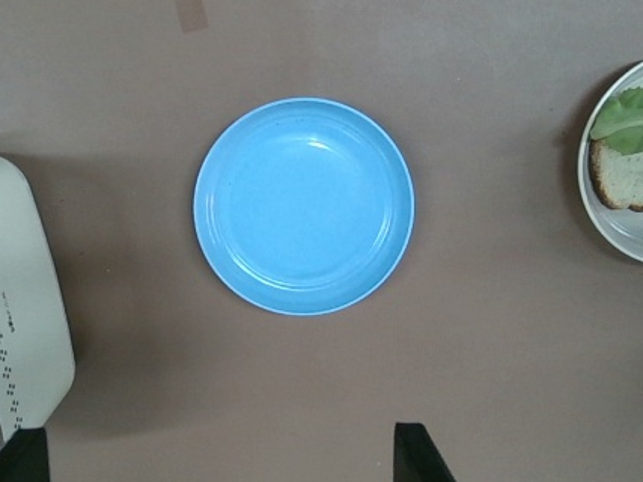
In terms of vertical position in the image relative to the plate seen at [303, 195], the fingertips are further down.
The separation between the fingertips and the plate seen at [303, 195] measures 389 millimetres.
